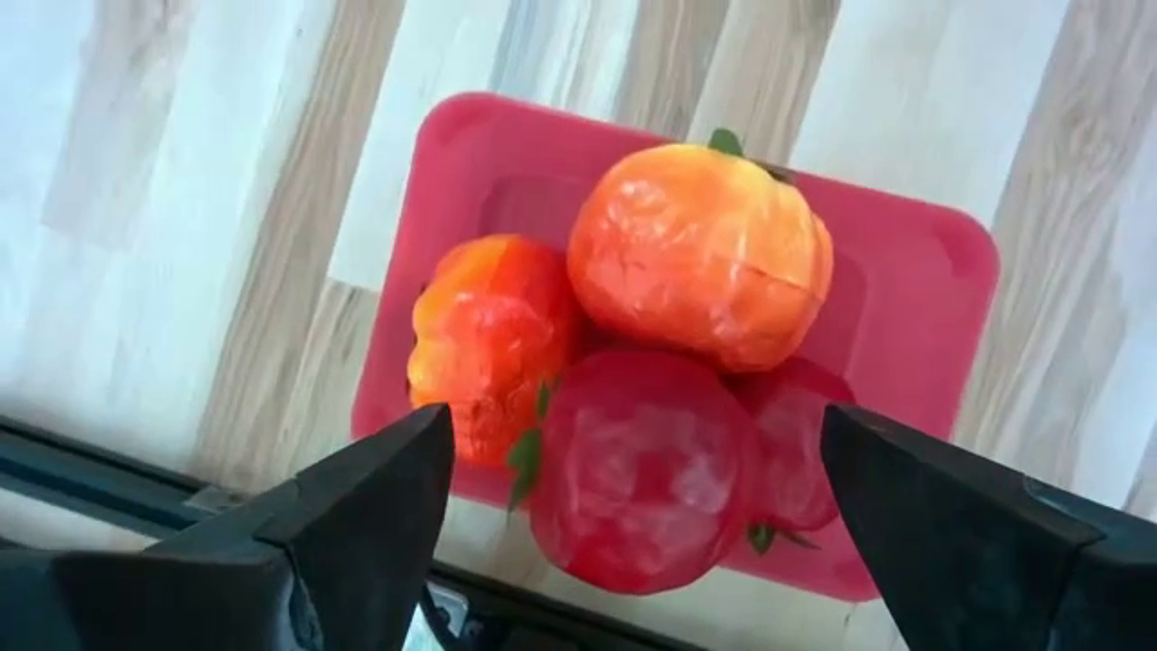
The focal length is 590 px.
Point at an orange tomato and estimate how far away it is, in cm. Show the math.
Pixel: (700, 241)
Edges: (581, 211), (825, 295)
Span in the image = sqrt((825 - 581)**2 + (295 - 211)**2) = 258 px
Actual span ~ 7.4 cm
Depth = focal length * actual span / span in the image = 590 * 7.4 / 258 = 16.9 cm
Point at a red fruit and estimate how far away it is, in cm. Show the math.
Pixel: (640, 496)
Edges: (626, 591), (663, 353)
Span in the image = sqrt((663 - 626)**2 + (591 - 353)**2) = 241 px
Actual span ~ 5.9 cm
Depth = focal length * actual span / span in the image = 590 * 5.9 / 241 = 14.4 cm
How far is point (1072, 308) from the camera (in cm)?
24.5
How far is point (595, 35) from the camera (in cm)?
24.8
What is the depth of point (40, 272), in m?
0.263
